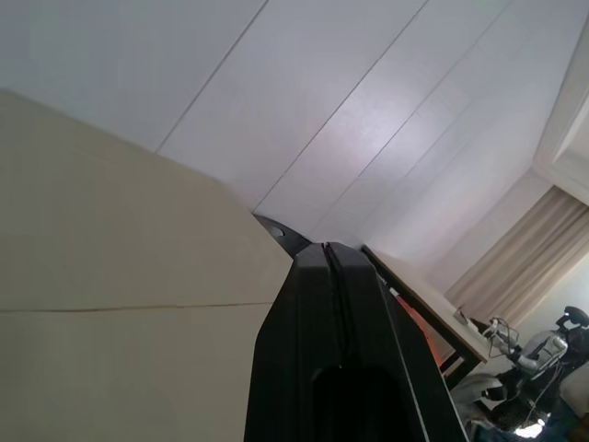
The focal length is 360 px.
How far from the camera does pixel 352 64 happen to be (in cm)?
86.4

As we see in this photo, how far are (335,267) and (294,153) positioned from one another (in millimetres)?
883

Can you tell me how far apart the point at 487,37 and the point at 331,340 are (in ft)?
4.297

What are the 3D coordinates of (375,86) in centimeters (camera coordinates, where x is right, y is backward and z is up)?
(21.2, -93.7, 35.7)

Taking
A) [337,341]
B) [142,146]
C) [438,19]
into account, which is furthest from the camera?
[438,19]

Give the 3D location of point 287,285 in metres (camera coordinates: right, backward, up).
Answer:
(-0.001, -0.076, -0.013)

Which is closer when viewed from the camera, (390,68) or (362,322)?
(362,322)

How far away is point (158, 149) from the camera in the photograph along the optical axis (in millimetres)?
706

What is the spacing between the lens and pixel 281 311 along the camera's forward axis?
70 mm

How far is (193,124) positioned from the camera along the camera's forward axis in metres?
0.721

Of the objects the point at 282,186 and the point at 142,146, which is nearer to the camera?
the point at 142,146

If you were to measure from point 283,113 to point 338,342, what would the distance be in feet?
2.709

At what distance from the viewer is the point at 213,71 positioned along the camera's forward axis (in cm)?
67.1

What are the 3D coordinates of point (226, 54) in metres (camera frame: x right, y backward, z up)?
(-0.124, -0.663, 0.311)

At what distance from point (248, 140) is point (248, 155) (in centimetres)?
4.1

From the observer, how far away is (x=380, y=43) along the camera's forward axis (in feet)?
2.855

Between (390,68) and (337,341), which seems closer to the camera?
(337,341)

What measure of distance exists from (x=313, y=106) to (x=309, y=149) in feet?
0.399

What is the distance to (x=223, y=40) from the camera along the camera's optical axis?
2.106ft

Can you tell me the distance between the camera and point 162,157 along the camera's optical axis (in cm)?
70.8

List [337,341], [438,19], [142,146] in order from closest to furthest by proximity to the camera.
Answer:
[337,341], [142,146], [438,19]

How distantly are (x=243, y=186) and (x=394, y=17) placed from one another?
1.779 feet

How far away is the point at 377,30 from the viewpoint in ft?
2.756
